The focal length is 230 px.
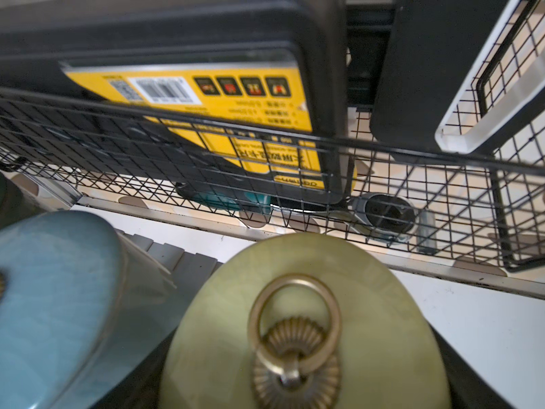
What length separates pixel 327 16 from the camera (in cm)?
4.8

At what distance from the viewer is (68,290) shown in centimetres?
8.7

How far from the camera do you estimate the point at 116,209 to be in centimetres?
63.3

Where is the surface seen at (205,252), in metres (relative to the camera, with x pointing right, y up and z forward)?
(-0.143, -0.096, 0.522)

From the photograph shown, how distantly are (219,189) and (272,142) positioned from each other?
6.1 cm

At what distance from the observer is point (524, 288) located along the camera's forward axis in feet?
1.202

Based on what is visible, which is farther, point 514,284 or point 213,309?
point 514,284

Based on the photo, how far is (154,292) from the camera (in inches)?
4.35

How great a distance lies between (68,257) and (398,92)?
158mm

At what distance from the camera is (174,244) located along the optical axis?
547 millimetres

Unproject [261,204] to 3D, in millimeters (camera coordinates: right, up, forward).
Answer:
(-6, 0, 141)

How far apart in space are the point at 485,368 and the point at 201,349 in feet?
1.523

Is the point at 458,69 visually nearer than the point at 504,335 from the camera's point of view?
Yes

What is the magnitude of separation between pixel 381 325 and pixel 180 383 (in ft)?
0.192

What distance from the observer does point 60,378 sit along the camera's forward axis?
0.077 m

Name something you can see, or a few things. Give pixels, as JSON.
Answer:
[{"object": "yellow-green canister", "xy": [383, 312]}]

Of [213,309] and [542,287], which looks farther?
[542,287]

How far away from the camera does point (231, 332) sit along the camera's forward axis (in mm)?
70
